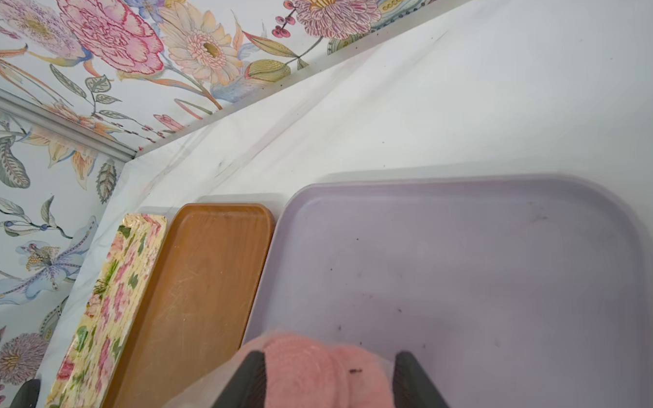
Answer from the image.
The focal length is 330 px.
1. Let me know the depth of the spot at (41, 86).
60.2 centimeters
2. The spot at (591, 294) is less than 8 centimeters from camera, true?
No
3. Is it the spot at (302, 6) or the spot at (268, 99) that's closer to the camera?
The spot at (302, 6)
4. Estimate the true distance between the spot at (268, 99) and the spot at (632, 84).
33.1 centimeters
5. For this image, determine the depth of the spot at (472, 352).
15.2 centimeters
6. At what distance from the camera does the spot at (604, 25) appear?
16.3 centimeters
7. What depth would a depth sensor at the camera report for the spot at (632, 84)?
14.7 centimeters
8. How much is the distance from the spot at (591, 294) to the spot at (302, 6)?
31.2 centimeters
